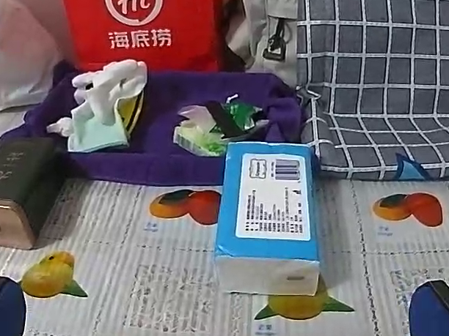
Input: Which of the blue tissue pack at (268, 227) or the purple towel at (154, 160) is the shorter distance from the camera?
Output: the blue tissue pack
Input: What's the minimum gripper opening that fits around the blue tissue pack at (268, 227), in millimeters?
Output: 88 millimeters
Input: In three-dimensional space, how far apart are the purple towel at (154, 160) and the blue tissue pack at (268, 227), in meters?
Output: 0.177 meters
